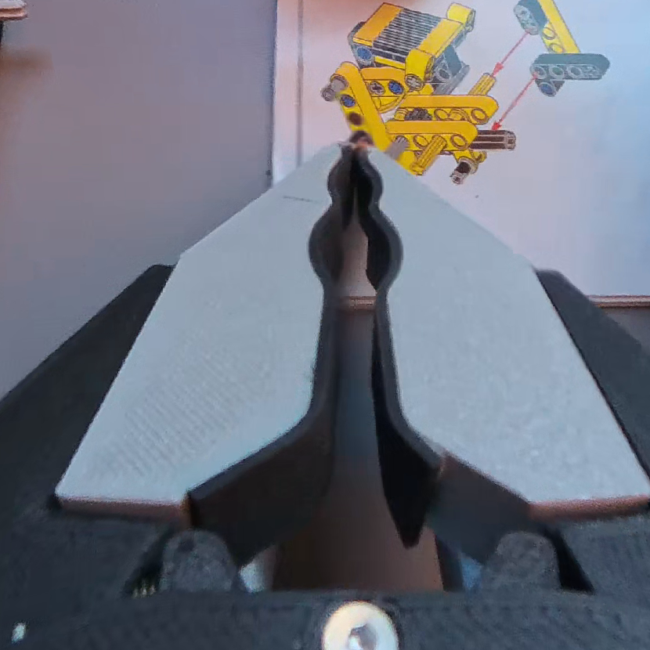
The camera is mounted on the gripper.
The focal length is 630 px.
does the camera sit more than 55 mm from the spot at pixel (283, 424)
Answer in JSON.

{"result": true}

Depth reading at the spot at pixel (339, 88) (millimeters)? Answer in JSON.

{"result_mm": 150}

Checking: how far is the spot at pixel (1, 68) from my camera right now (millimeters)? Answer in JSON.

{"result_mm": 153}

